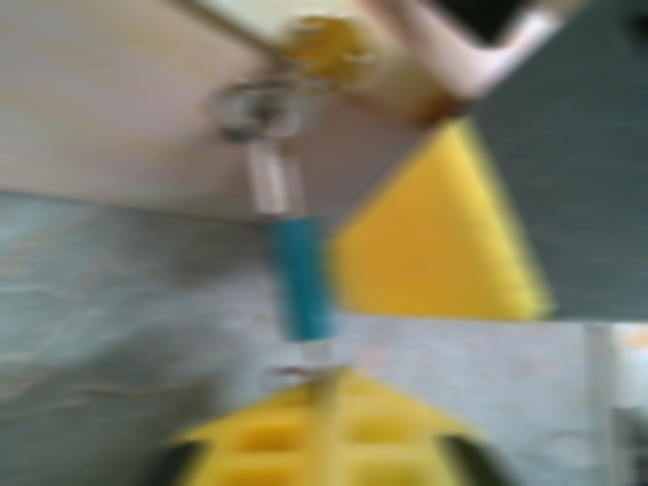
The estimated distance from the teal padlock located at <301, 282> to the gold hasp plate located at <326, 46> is 44 millimeters.
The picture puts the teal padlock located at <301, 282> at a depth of 81 millimeters.
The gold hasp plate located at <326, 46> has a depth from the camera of 68 millimeters.
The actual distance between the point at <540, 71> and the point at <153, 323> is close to 104 millimeters.
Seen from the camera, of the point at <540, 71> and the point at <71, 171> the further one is the point at <71, 171>.
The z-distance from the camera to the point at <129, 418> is 94 millimeters.
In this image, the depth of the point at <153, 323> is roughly 108 millimeters.
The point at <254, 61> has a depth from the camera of 76 millimeters.
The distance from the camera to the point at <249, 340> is 128 millimeters.
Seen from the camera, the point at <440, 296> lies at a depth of 66 millimeters.
